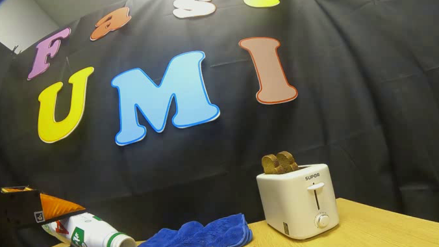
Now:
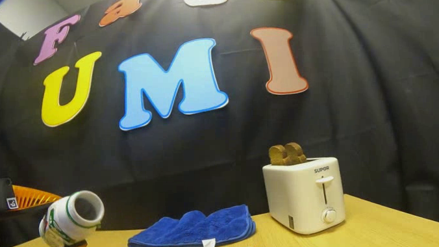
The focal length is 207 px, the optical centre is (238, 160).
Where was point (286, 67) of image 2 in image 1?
[275, 77]
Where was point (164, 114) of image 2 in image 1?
[158, 128]
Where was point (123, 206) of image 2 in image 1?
[122, 219]
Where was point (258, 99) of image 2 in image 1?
[249, 109]
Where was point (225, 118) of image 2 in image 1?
[218, 130]
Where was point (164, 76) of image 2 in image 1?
[156, 90]
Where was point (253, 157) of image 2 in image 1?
[247, 167]
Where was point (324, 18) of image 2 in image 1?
[310, 24]
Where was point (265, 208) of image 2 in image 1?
[261, 216]
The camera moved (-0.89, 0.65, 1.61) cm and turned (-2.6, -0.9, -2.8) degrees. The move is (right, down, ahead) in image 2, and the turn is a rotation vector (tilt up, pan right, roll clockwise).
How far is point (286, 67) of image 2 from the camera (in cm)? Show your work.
Match in image 1: (275, 77)
Lens distortion: too large to triangulate
Depth ≈ 68.3 cm
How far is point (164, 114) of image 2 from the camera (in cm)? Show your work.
Match in image 1: (158, 128)
Lens distortion: too large to triangulate
Depth ≈ 63.0 cm
